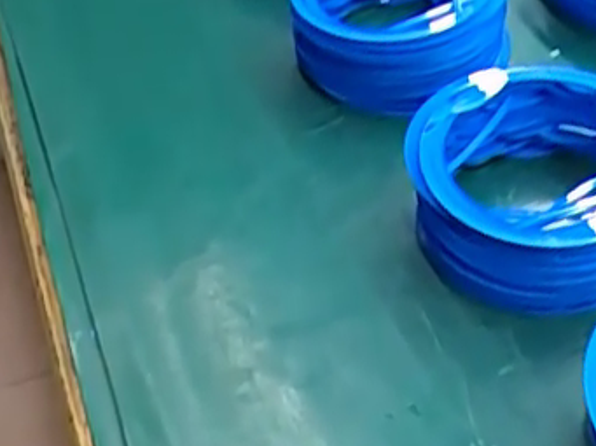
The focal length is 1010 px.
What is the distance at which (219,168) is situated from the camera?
1.457ft

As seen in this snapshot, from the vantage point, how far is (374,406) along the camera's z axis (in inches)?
13.55

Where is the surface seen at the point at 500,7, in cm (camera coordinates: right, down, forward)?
(9.2, -9.8, 45.2)

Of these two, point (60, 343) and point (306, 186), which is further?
point (306, 186)

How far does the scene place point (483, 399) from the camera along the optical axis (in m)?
0.35

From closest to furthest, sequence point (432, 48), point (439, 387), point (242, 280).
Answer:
1. point (439, 387)
2. point (242, 280)
3. point (432, 48)

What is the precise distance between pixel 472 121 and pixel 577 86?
0.05 m

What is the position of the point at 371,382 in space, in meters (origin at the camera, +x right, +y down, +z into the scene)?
(0.026, 0.056, 0.351)

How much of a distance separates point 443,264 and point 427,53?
4.12 inches

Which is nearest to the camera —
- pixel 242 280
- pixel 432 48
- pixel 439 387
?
pixel 439 387

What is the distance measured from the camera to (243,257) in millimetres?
403

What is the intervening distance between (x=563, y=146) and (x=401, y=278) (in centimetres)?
9.7

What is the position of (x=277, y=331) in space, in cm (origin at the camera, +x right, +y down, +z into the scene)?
(-0.8, 4.0, 37.3)

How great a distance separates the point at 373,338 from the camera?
36.4 centimetres

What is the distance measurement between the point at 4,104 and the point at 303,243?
0.17 m

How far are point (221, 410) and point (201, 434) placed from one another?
11 mm

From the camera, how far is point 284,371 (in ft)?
1.18

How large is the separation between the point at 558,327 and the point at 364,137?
0.427 feet

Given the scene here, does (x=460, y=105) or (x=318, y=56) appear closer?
(x=460, y=105)

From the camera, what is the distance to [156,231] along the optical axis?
43.0 centimetres

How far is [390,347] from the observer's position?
36.1 cm

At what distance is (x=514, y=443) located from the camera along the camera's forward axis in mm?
333

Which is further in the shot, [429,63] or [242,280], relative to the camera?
[429,63]
